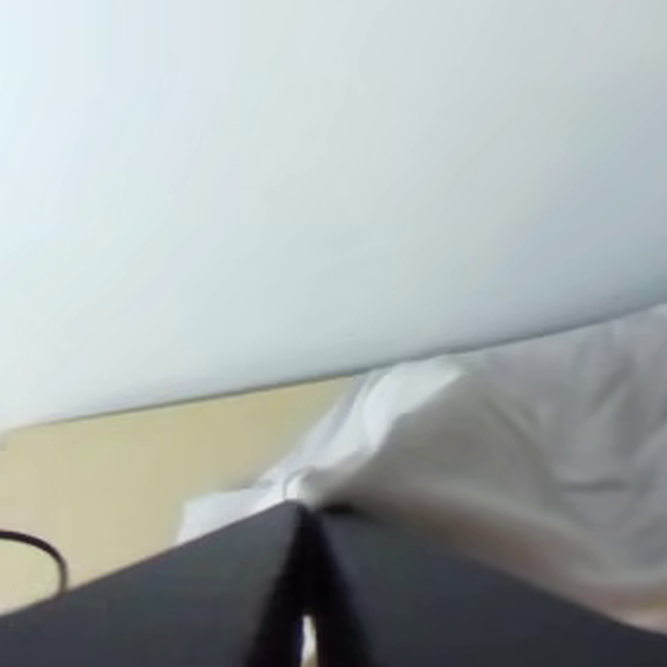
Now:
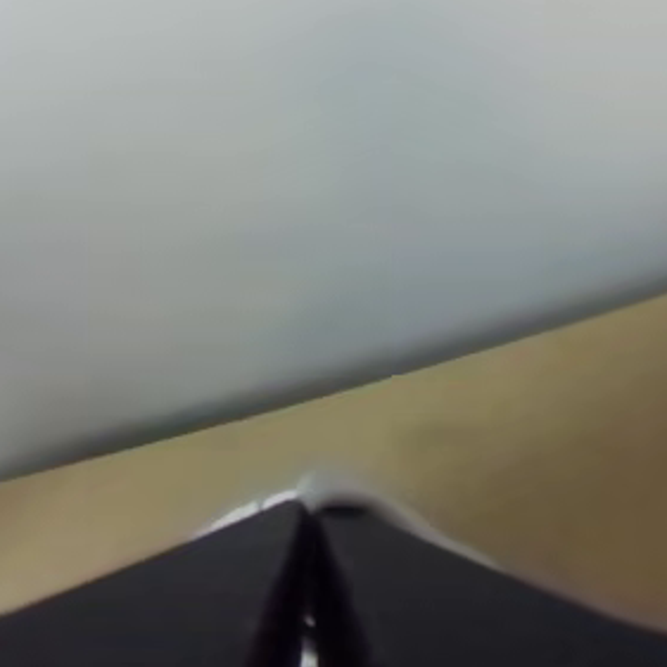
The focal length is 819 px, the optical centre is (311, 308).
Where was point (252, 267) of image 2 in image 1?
out of view
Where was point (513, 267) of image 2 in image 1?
out of view
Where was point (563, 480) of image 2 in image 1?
out of view
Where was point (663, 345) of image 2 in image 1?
out of view
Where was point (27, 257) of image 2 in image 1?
[616, 191]
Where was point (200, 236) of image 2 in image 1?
out of view
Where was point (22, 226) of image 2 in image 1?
[618, 172]
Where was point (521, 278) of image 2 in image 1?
out of view
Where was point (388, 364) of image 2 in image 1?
out of view
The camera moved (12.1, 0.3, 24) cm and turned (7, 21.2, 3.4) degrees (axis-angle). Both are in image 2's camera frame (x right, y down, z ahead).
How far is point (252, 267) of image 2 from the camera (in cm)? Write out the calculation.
Same point in image 1: out of view, so can't triangulate
Depth by eye ~ 35.2 cm
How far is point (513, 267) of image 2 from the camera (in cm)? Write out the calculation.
Same point in image 1: out of view, so can't triangulate
Depth by eye ~ 36.4 cm
